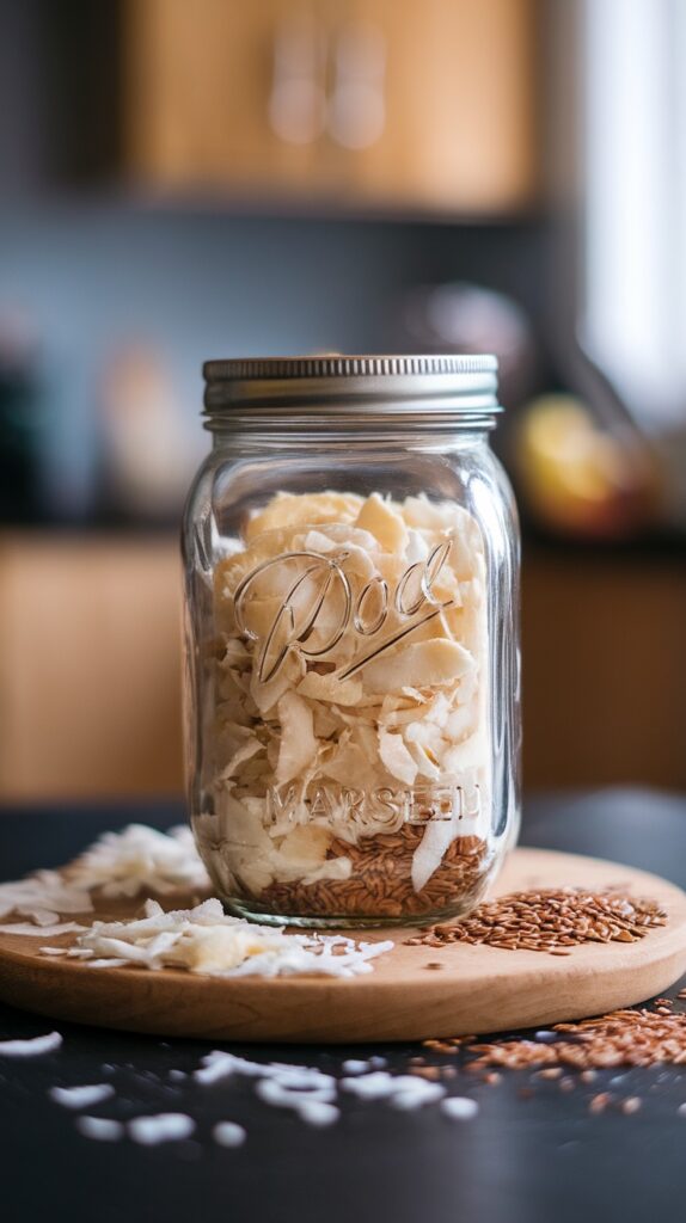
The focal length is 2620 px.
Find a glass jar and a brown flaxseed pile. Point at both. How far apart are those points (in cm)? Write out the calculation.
Glass jar: pixel (350, 640), depth ≈ 62.2 cm
Brown flaxseed pile: pixel (549, 922), depth ≈ 64.3 cm
Offset across the image ≈ 8.5 cm
Depth offset = 64.3 - 62.2 = 2.1 cm
Total distance = sqrt(offset across the image^2 + depth offset^2) = sqrt(8.5^2 + 2.1^2) = 8.8 cm
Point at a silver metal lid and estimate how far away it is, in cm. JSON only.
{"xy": [353, 386], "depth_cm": 62.4}
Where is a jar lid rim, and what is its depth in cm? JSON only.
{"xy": [350, 366], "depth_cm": 62.1}
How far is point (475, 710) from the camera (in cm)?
64.0
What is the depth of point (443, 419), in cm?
64.2
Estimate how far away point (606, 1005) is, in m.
0.607
